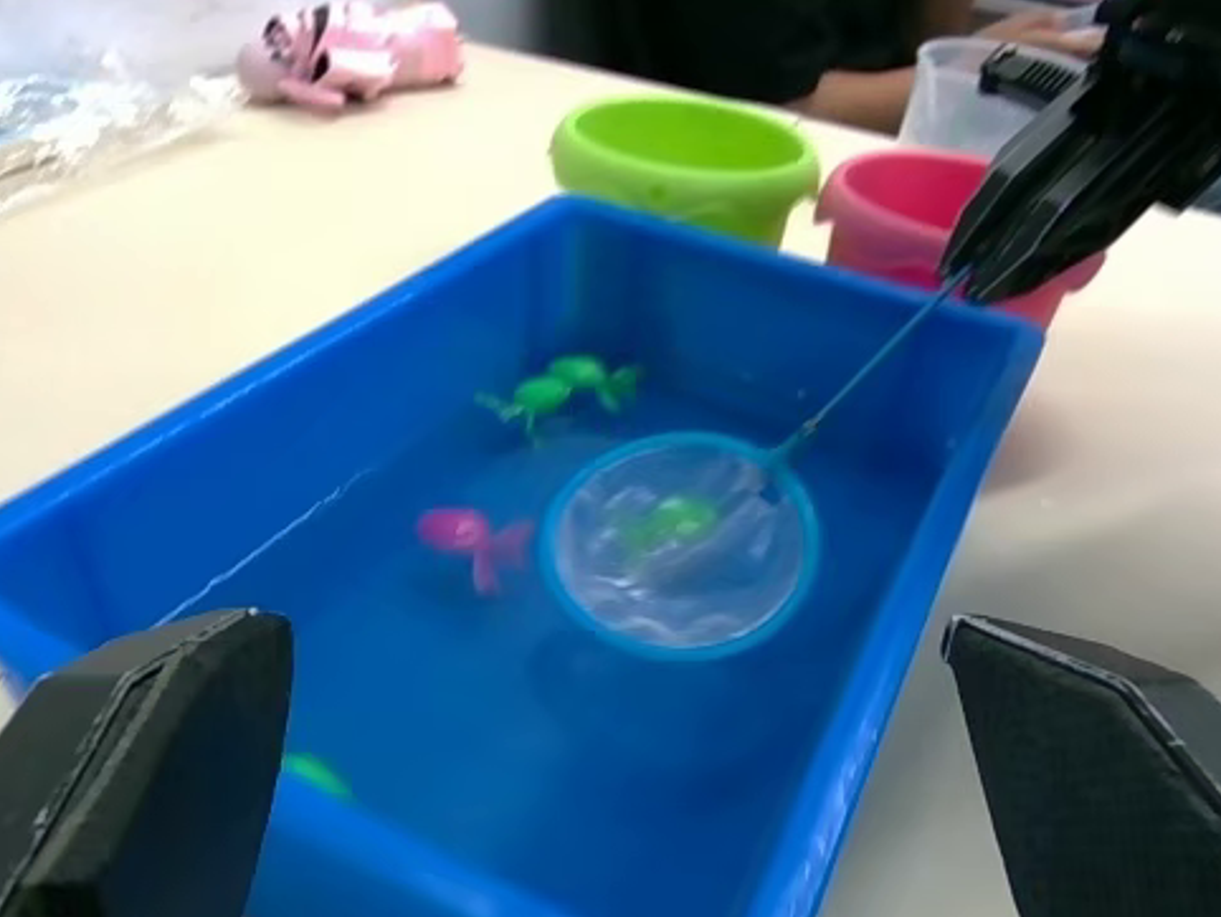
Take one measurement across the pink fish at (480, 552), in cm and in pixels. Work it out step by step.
Actual span ≈ 3.5 cm
Opposite edges: (418, 538), (522, 562)
Apparent span = sqrt((522 - 418)^2 + (562 - 538)^2) = 107 px
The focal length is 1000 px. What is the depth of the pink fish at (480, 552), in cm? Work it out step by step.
Depth = focal length * actual span / apparent span = 1000 * 3.5 / 107 = 32.7 cm
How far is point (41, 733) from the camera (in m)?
0.067
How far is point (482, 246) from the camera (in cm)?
36.3
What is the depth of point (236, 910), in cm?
8.3
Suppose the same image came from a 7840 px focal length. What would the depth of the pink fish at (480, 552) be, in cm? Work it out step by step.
Depth = focal length * actual span / apparent span = 7840 * 3.5 / 107 = 256.4 cm
